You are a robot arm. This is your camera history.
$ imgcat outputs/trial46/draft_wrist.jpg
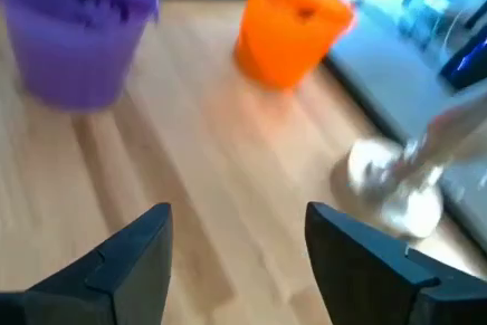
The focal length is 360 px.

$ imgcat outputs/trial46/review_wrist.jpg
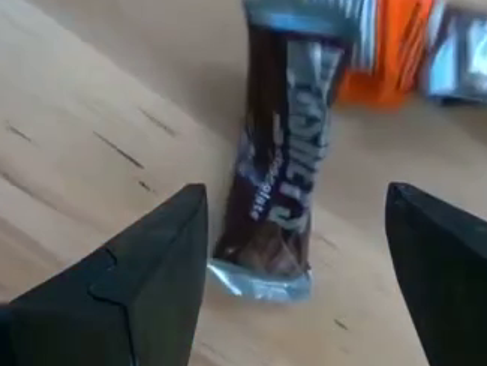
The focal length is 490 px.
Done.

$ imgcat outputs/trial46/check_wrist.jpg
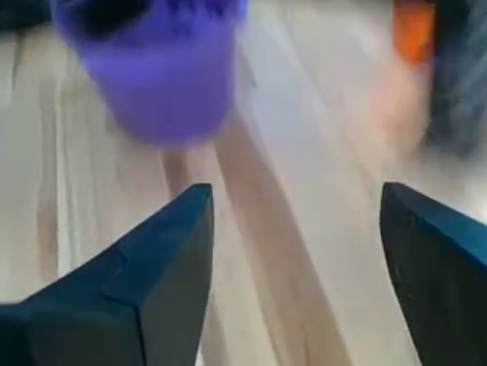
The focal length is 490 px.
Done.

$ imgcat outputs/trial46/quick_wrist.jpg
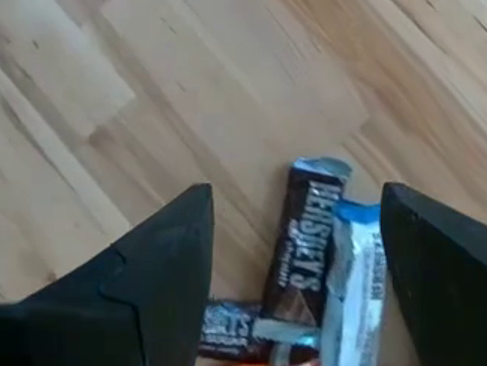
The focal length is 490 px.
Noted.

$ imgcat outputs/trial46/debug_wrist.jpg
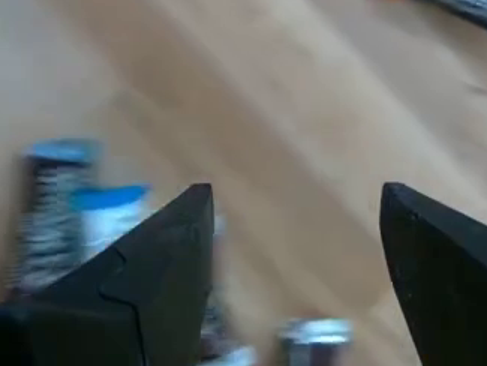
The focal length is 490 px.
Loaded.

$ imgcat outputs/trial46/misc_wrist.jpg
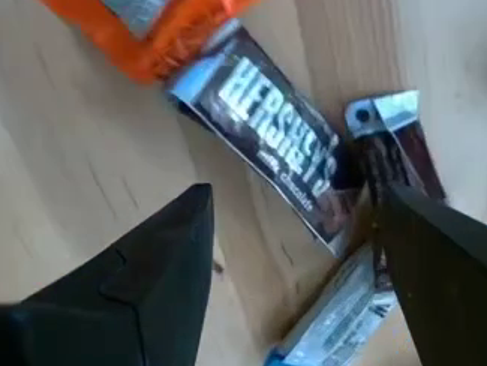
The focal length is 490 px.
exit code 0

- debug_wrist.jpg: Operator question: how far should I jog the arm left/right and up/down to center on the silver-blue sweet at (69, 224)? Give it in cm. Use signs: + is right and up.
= (-9.2, -5.9)
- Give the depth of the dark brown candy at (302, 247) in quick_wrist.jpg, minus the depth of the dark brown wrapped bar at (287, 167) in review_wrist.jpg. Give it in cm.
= 9.9
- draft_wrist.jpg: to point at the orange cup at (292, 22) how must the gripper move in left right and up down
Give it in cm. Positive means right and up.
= (8.6, 5.1)
